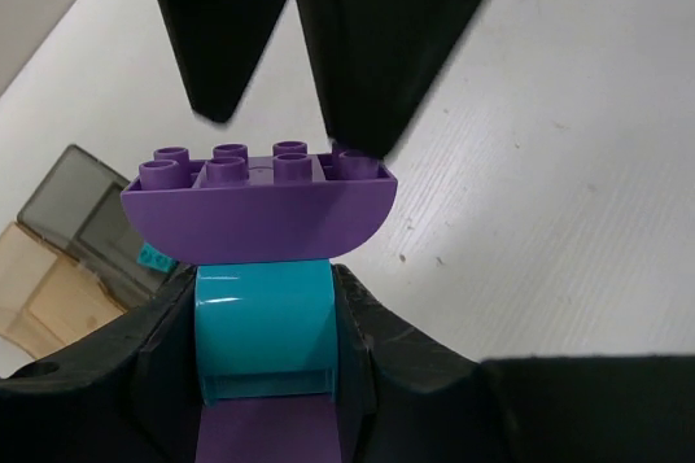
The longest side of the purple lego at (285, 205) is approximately 2.4 inches.
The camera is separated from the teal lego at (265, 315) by 4.5 inches.
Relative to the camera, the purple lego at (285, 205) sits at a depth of 4.6 inches.
